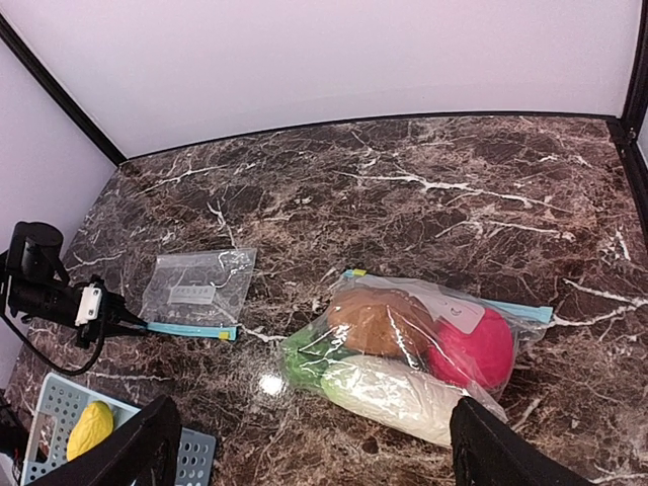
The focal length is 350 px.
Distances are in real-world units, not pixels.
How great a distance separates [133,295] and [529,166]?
0.63 meters

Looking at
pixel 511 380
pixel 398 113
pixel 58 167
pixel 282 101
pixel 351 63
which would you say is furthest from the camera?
pixel 58 167

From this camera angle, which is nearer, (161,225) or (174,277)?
(174,277)

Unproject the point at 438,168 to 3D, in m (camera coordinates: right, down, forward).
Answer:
(0.166, -0.101, 0.437)

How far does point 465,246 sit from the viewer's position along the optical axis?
364mm

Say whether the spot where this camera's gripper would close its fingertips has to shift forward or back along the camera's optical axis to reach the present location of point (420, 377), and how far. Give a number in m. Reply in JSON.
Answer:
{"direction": "forward", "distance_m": 0.136}

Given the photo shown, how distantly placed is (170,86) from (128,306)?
0.44 metres

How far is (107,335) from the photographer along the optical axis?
410 millimetres

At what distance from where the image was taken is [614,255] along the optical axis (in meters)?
0.28

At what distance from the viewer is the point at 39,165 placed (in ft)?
2.23

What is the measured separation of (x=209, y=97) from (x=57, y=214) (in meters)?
0.52

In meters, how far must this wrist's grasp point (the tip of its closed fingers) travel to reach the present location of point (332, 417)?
0.25

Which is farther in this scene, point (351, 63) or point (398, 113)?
point (398, 113)

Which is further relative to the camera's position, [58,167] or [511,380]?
[58,167]

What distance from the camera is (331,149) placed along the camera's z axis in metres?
0.54

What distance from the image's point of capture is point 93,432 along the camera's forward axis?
1.148 ft

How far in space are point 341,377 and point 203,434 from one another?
18.9 cm

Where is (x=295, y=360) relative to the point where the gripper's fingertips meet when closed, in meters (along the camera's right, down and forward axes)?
(-0.016, 0.041, 0.173)

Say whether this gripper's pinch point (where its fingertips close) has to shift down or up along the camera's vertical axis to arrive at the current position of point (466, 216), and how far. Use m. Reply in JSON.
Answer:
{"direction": "up", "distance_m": 0.085}

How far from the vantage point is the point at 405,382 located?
0.23 metres

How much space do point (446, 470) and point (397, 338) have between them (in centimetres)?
14.4

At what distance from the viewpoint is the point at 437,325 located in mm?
238

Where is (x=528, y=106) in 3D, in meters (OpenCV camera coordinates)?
(0.334, -0.214, 0.443)

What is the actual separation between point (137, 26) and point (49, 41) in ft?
1.00

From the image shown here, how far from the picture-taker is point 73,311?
1.235ft

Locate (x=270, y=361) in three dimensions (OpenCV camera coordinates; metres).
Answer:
(-0.049, 0.133, 0.374)

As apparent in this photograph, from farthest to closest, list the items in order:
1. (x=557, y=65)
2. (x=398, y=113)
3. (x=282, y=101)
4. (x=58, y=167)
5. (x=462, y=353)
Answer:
(x=58, y=167)
(x=282, y=101)
(x=398, y=113)
(x=557, y=65)
(x=462, y=353)
